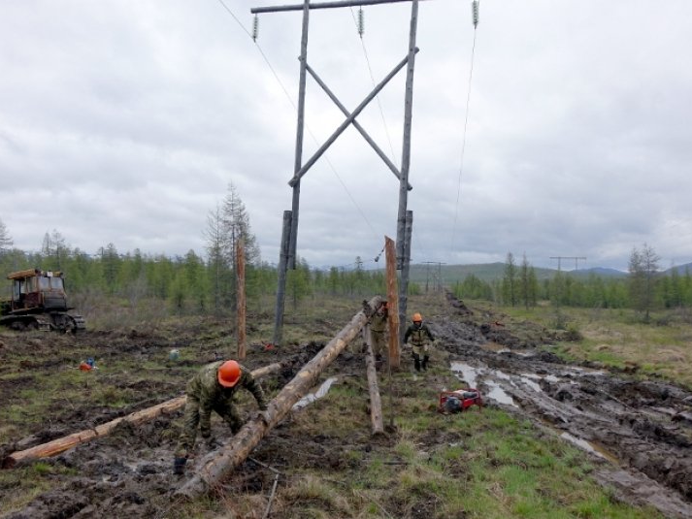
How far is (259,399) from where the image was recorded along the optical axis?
24.0 ft

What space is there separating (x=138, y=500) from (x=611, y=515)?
18.4 ft

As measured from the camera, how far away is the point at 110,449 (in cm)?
787

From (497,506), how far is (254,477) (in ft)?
10.0

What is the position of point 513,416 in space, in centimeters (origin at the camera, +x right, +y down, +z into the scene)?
(350, 328, 1019)

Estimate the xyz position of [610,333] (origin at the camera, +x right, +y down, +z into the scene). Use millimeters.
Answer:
(17019, 4747, 31502)

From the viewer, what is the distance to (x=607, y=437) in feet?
30.7

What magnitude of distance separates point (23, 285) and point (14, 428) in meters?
20.3

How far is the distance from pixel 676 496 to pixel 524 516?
2.78 meters

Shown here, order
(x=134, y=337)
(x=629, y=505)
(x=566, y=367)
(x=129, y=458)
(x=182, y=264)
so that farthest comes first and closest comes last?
(x=182, y=264)
(x=134, y=337)
(x=566, y=367)
(x=129, y=458)
(x=629, y=505)

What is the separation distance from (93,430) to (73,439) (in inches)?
17.3

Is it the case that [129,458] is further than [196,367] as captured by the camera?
No

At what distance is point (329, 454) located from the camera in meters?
7.43

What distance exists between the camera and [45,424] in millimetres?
9316

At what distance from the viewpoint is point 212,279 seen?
37.8 metres

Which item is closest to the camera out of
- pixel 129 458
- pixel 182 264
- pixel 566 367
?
pixel 129 458

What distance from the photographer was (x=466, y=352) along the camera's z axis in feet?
70.3

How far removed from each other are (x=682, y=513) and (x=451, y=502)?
3.02 metres

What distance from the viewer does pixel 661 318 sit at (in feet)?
136

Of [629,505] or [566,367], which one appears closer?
[629,505]

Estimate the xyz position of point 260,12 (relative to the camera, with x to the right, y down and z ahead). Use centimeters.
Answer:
(-276, -797, 1569)

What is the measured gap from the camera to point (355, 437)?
340 inches

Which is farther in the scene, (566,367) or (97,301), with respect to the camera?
(97,301)
